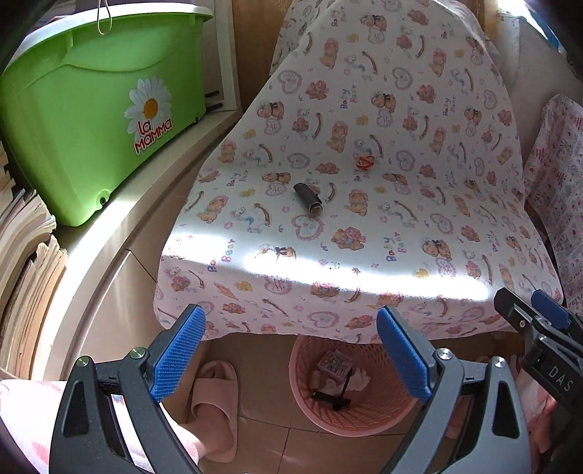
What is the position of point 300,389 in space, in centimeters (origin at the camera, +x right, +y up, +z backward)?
(1.9, -24.6, -32.0)

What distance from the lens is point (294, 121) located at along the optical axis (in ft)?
0.949

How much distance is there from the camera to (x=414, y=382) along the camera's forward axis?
6.1cm

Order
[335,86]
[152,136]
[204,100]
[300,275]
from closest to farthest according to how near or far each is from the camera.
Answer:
[300,275] → [335,86] → [152,136] → [204,100]

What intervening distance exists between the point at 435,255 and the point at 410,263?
36mm

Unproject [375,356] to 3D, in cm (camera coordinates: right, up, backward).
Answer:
(20.3, -26.8, -45.8)

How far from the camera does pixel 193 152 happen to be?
33.7cm

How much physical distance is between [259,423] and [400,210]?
1.763ft

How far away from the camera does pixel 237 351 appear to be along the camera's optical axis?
0.522 metres

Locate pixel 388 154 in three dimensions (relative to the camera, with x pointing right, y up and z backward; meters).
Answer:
(0.151, 0.136, -0.300)

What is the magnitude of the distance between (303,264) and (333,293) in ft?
0.119

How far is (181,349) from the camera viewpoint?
7.9 centimetres

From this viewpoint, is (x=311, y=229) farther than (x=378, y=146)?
No

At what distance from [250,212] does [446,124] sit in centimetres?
33.0

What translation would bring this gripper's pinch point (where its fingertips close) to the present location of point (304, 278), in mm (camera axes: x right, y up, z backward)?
(13, 5, -55)

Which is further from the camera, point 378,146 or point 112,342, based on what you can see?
point 378,146

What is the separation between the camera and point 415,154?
0.953 feet

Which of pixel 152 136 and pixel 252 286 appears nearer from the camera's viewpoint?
pixel 252 286

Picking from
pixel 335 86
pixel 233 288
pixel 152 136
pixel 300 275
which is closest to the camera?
pixel 300 275

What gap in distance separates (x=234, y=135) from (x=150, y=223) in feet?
0.568

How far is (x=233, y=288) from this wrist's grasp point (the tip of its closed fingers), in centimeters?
9.9

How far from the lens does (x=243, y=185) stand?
0.905 feet

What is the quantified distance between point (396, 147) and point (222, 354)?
598mm

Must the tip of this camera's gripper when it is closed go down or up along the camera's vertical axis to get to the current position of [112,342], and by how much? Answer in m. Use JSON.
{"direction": "down", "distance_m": 0.093}

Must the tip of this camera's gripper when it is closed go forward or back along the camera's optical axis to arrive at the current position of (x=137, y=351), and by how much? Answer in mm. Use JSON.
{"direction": "back", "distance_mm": 67}

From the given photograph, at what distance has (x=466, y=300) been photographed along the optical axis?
0.162m

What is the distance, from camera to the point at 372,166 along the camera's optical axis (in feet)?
0.948
